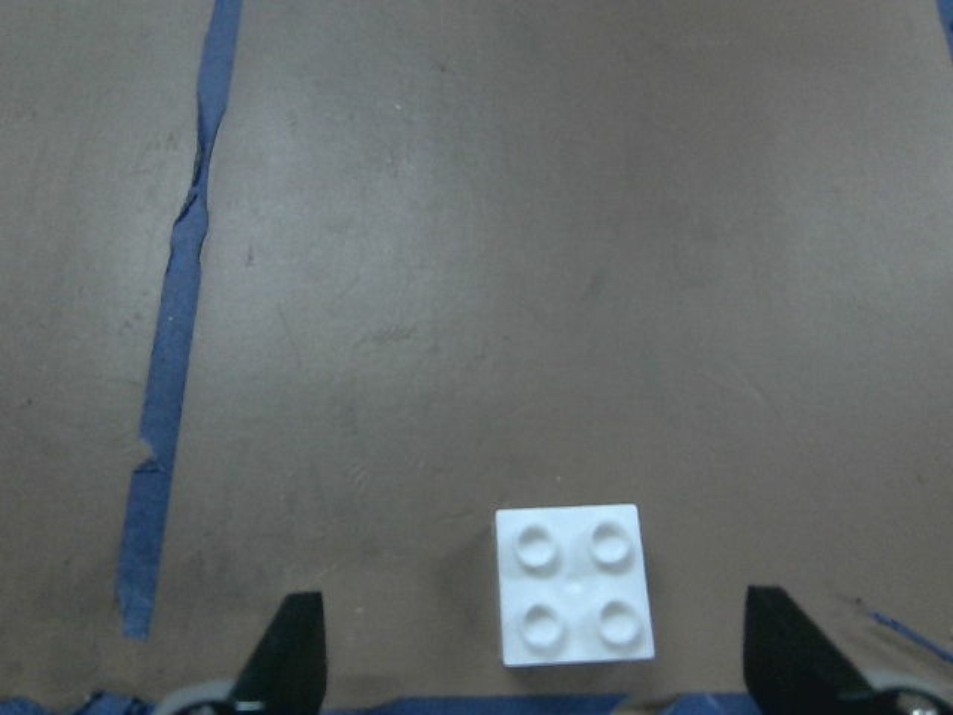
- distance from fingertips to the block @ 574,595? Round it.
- Roughly 2 centimeters.
